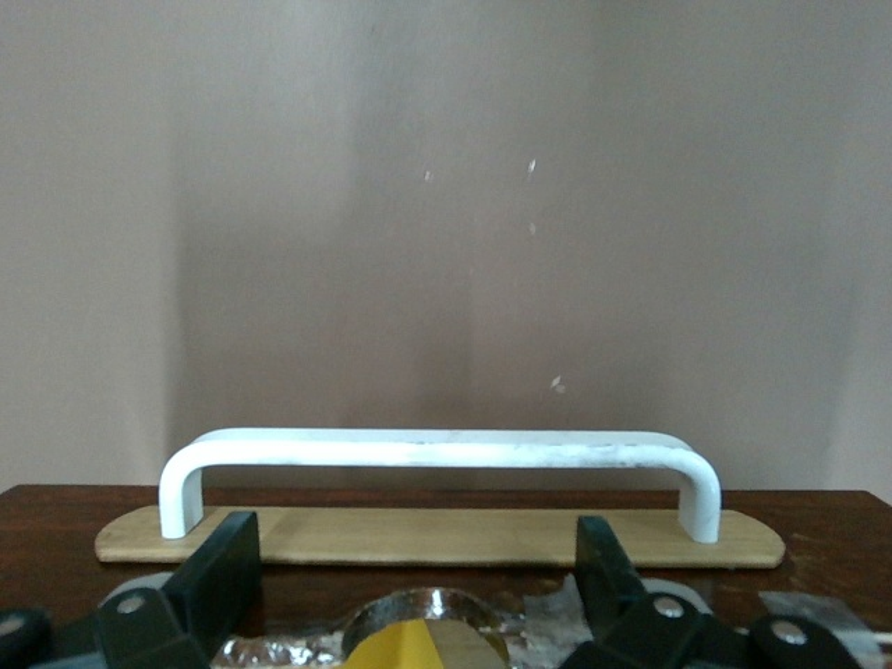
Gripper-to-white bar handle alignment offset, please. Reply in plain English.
Correction is 2.3 centimeters right and 2.5 centimeters up.
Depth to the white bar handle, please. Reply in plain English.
Roughly 18.0 centimeters.
